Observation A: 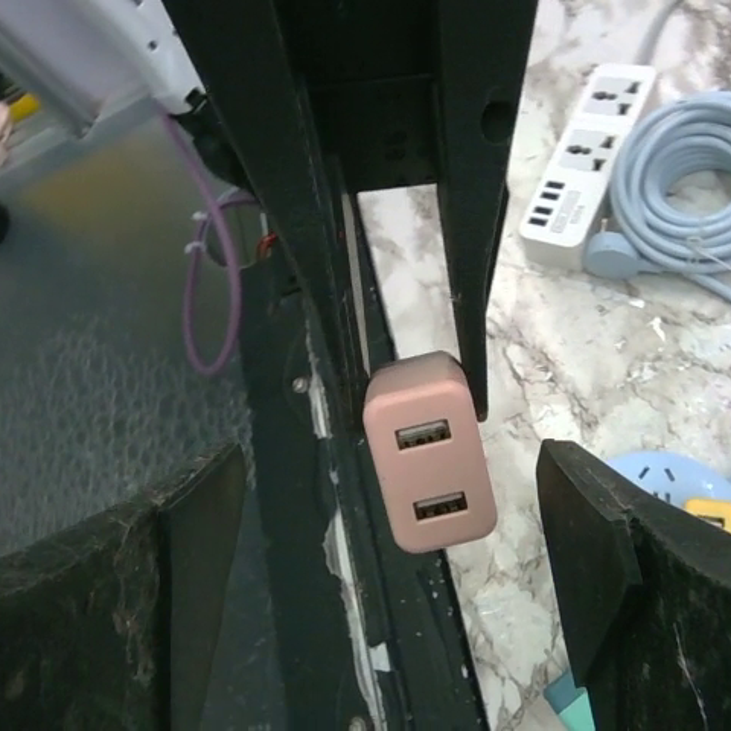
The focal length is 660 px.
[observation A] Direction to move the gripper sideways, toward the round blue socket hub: right.
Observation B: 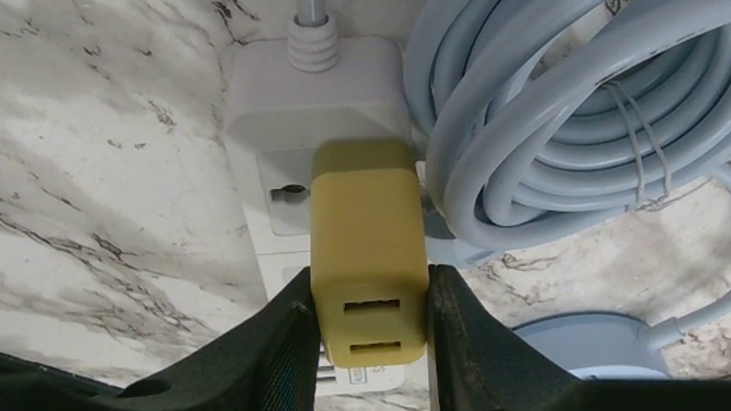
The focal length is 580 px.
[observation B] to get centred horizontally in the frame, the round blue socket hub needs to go left.
